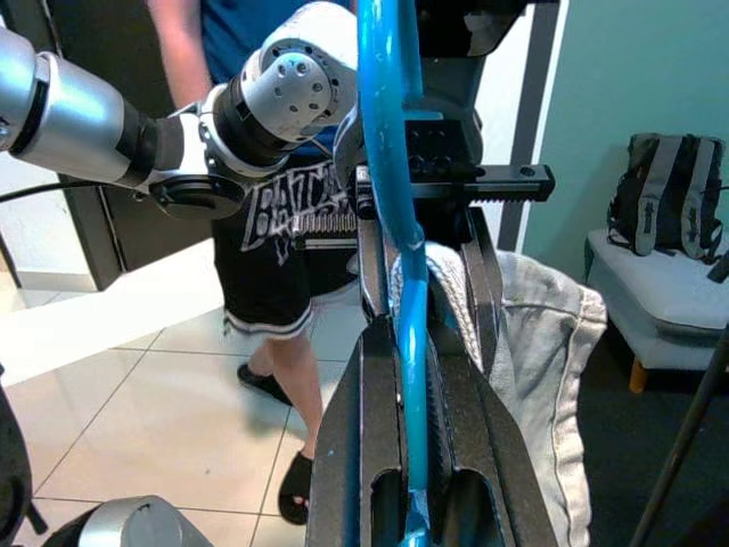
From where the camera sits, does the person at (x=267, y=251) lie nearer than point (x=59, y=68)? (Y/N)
N
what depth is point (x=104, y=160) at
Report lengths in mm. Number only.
298
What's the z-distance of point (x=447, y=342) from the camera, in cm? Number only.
8.5
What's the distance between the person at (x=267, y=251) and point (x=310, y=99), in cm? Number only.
58.5
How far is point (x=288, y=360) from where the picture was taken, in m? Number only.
0.973
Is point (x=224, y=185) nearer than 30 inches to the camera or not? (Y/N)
Y
